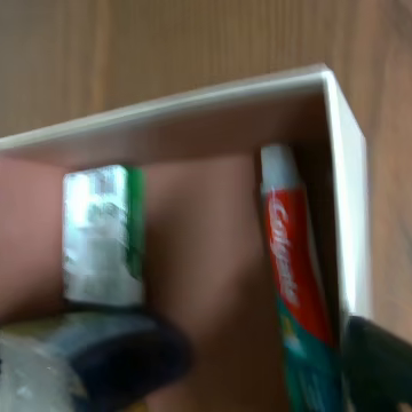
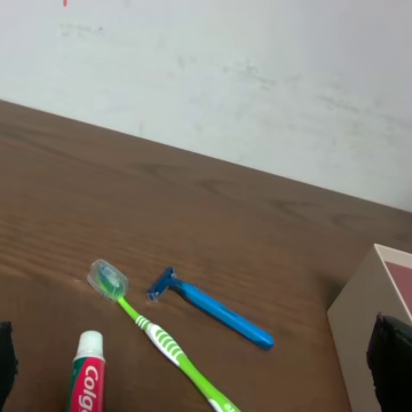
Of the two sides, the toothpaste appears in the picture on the left.
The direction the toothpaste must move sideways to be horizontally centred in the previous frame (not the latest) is left.
